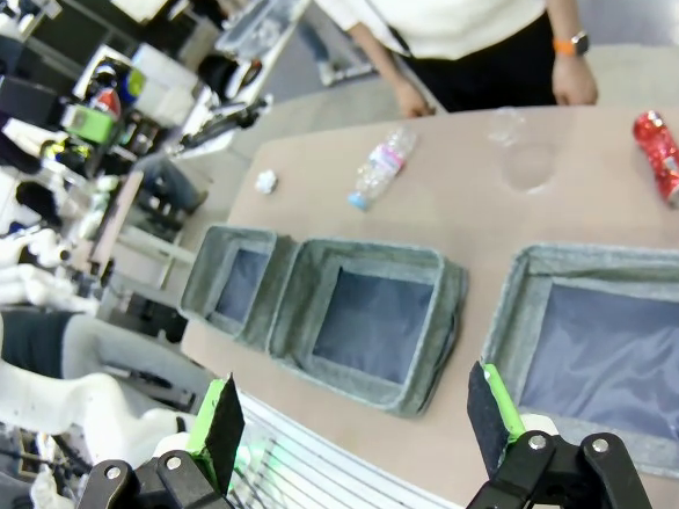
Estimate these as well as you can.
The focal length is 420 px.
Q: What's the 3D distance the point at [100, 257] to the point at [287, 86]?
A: 2007 millimeters.
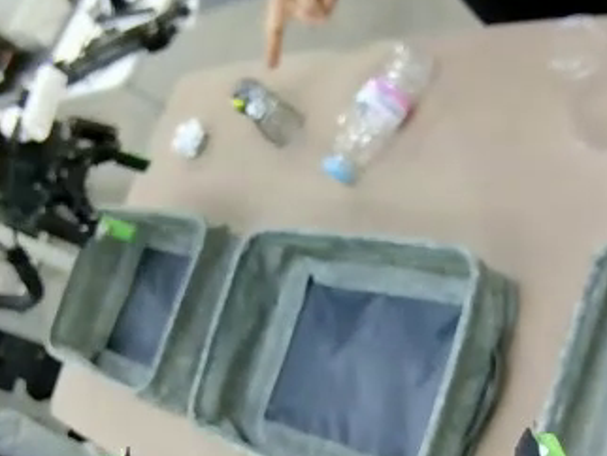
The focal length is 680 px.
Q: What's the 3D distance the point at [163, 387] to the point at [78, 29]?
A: 1659 millimeters.
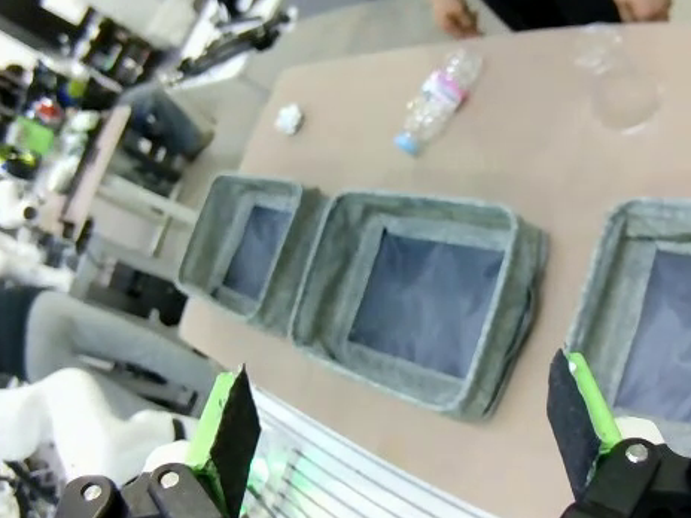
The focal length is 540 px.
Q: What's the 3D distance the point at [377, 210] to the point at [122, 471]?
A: 551 millimeters.
